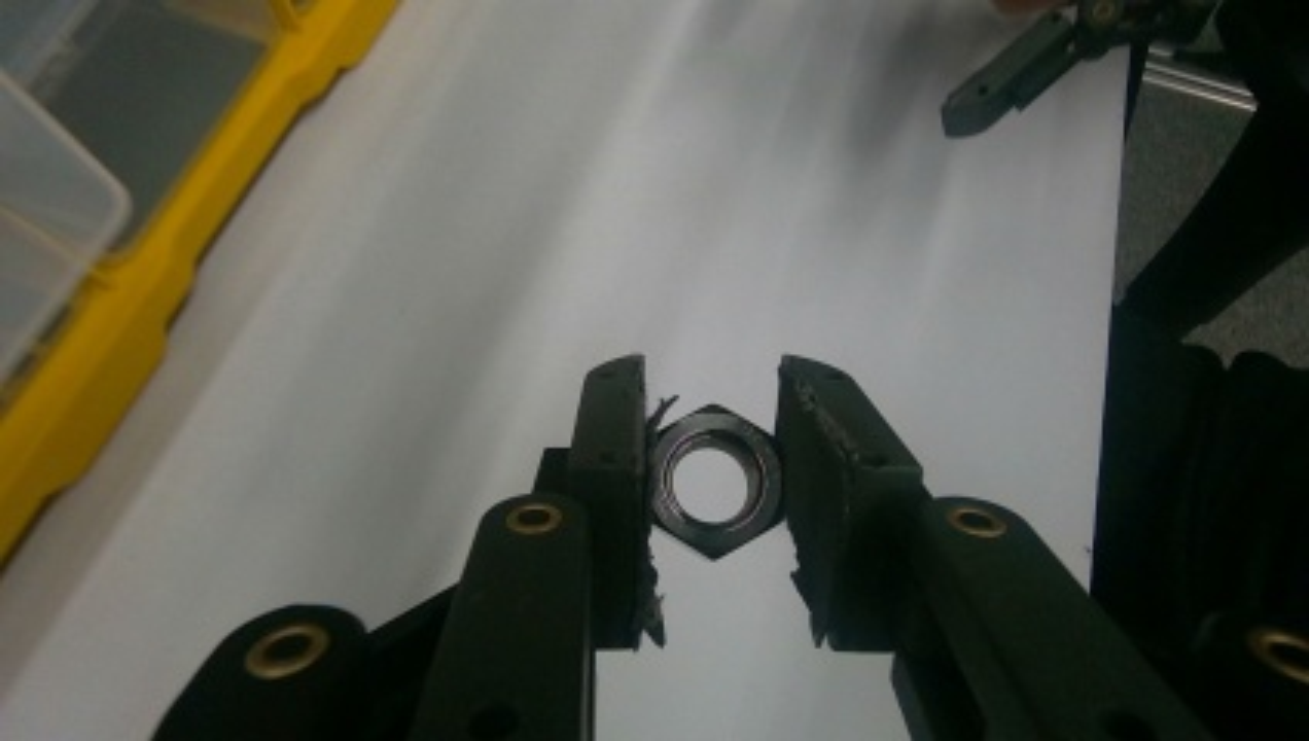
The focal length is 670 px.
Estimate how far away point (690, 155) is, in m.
0.281
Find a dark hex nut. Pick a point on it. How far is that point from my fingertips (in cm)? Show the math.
Where the fingertips would meet: at (711, 415), depth ≈ 11.4 cm
Dark hex nut: at (711, 427), depth ≈ 8.8 cm
Ahead = object depth - fingertip depth = 8.8 - 11.4 = -2.6 cm
Right of the fingertips ≈ -0.2 cm
Down from the fingertips ≈ 0.0 cm
Straight-line distance = sqrt(ahead^2 + right^2 + down^2) = sqrt((-2.6)^2 + (-0.2)^2 + 0.0^2) = 2.6 cm
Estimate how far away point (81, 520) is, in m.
0.216
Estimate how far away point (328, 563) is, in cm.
21.6
